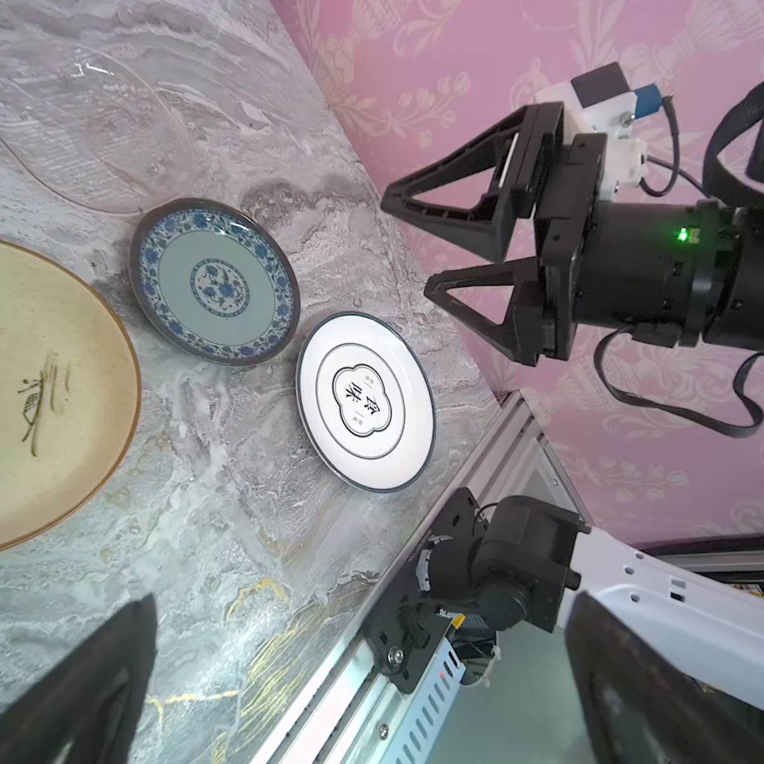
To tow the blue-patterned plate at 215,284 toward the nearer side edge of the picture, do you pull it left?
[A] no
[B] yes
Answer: B
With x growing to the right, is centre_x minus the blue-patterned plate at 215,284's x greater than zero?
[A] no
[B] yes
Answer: B
